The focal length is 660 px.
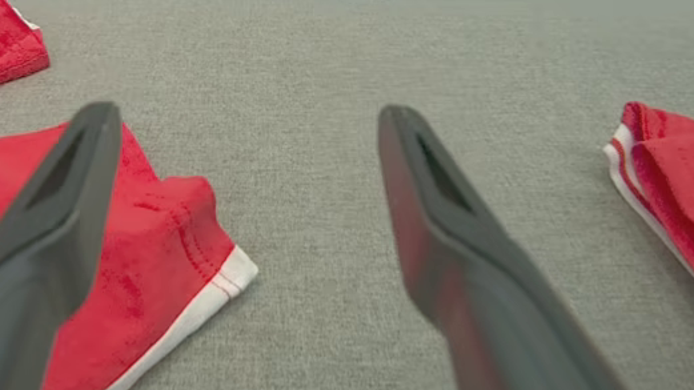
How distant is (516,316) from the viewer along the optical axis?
3.21 inches

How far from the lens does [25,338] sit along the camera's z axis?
2.66 inches

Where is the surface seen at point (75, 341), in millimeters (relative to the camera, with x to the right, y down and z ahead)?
(-86, 47, 205)

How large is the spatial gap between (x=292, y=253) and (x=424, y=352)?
0.201 feet

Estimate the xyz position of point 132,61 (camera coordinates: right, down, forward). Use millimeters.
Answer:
(-126, -78, 364)

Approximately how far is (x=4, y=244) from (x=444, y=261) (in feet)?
0.182

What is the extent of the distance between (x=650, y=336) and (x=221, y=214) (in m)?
0.166

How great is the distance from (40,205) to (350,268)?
0.634ft

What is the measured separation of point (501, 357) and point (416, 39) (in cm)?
36.4

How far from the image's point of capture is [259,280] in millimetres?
257

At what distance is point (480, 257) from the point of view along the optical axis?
0.088 m

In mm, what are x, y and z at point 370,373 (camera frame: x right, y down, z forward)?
(7, 60, 237)

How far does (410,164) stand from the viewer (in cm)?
10.2

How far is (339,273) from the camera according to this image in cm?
26.3

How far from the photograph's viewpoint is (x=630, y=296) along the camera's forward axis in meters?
0.274

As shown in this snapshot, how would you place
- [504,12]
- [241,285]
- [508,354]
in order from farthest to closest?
[504,12] > [241,285] > [508,354]

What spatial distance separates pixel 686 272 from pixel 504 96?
0.128 meters

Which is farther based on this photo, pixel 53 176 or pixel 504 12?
pixel 504 12

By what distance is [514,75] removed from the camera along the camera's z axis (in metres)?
0.393

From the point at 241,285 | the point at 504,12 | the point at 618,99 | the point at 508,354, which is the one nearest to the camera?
the point at 508,354

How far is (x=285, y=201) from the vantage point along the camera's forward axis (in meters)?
0.289

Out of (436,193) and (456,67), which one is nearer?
(436,193)

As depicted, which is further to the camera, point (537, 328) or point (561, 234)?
point (561, 234)
